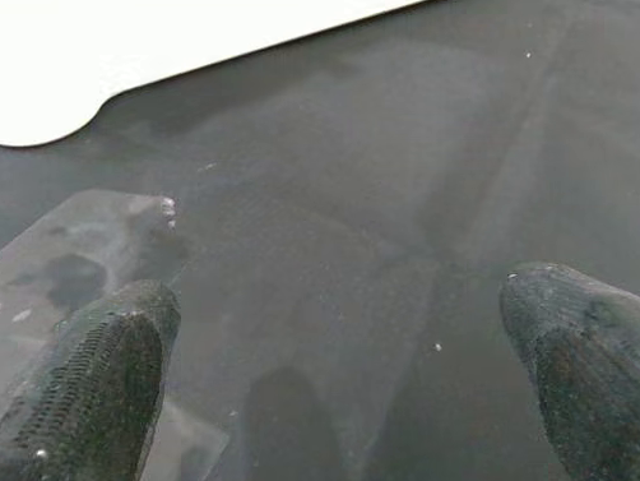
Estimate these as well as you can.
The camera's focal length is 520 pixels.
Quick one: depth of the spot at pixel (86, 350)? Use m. 0.071m
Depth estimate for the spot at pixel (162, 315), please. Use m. 0.092m
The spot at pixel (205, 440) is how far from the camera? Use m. 0.146m
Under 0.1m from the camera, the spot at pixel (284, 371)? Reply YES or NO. NO
